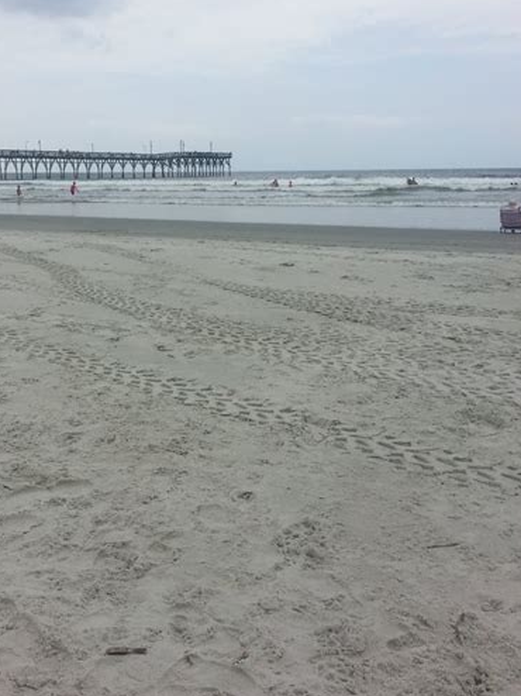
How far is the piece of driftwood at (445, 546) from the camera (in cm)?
280.9
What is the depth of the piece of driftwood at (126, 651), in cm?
220.9
